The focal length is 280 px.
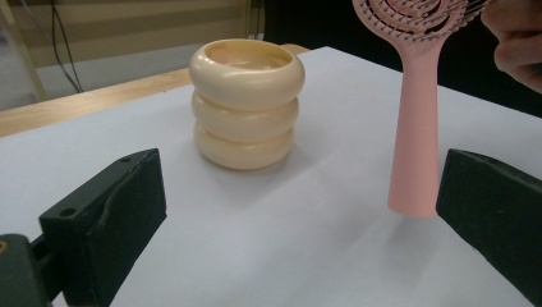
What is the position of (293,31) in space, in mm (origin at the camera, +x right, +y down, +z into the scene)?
(94, -518, 1171)

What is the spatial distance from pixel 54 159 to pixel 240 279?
21.2 cm

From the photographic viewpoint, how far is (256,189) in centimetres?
25.4

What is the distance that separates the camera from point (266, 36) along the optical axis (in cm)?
145.2

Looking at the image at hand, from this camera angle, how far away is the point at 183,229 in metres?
0.213

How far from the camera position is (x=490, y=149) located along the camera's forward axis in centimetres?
34.9

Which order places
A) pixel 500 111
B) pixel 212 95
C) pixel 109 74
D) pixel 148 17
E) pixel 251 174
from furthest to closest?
pixel 109 74, pixel 148 17, pixel 500 111, pixel 251 174, pixel 212 95

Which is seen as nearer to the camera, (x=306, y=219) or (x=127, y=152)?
(x=306, y=219)

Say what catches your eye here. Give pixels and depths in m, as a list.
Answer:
- plain tapered handle [414, 128]: 0.178 m

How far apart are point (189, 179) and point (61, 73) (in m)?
1.384

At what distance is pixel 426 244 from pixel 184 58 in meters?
2.185

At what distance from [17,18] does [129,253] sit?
1477 mm

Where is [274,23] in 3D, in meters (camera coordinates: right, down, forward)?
(0.014, -0.619, 1.317)

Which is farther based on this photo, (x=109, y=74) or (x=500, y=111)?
(x=109, y=74)

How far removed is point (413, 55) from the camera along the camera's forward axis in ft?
0.570

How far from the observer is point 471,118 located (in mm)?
408

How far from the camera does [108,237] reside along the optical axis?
0.064 m

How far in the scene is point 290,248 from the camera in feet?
0.685
